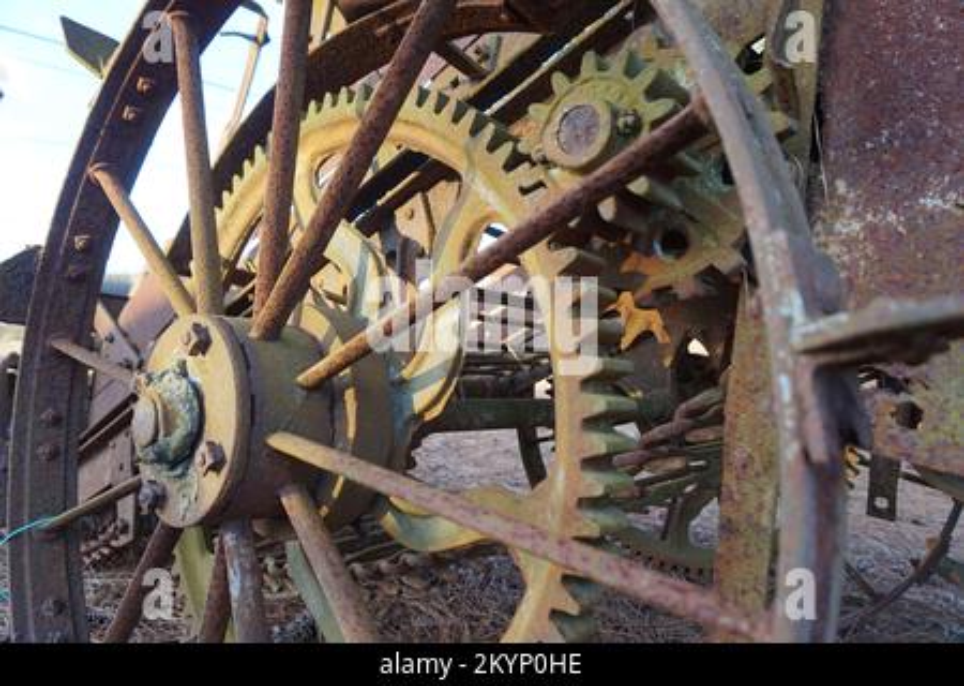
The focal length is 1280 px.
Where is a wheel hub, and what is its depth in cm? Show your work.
Location: (223, 419)
Endpoints: (178, 526), (249, 322)
Size in the image = √((249 - 178)² + (526 - 322)²) = 216 px
Real size ≈ 18.1 cm
Distance from the camera = focal length · real size / size in the image = 1280 · 18.1 / 216 = 107.3 cm
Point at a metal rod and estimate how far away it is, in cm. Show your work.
Location: (530, 541)
Endpoints: (268, 438), (765, 635)
Size in the image = √((765 - 268)² + (635 - 438)²) = 535 px
Real size ≈ 34.4 cm
Distance from the camera = focal length · real size / size in the image = 1280 · 34.4 / 535 = 82.3 cm
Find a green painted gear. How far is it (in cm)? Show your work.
Location: (549, 262)
Endpoints: (360, 91), (588, 631)
Size in the image = √((588 - 360)² + (631 - 91)²) = 586 px
Real size ≈ 48.0 cm
Distance from the camera = focal length · real size / size in the image = 1280 · 48.0 / 586 = 104.8 cm
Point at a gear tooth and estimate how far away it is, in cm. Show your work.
Location: (575, 262)
Endpoints: (549, 258), (605, 266)
Size in the image = √((605 - 549)² + (266 - 258)²) = 57 px
Real size ≈ 4.4 cm
Distance from the camera = focal length · real size / size in the image = 1280 · 4.4 / 57 = 98.8 cm
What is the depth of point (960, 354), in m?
0.924
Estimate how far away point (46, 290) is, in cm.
139.3
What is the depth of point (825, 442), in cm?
72.9
